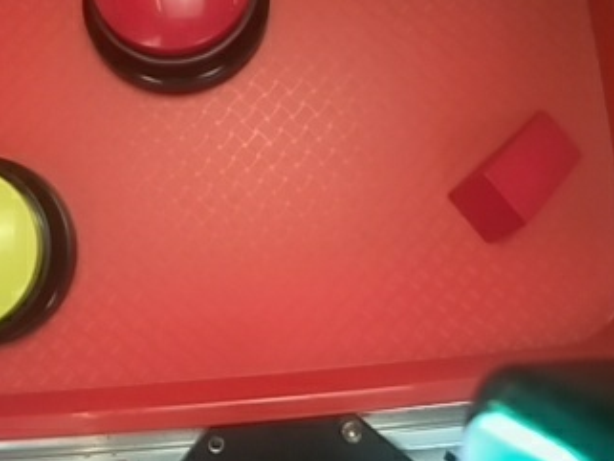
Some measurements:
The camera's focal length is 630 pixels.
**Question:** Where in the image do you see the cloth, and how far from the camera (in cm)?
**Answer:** I can't tell, because I don't see any cloth.

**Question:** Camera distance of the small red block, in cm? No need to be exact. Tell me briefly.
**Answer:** Close to 32cm.

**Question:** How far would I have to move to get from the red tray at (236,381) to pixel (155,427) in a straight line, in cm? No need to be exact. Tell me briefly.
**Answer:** Estimated: 5cm.

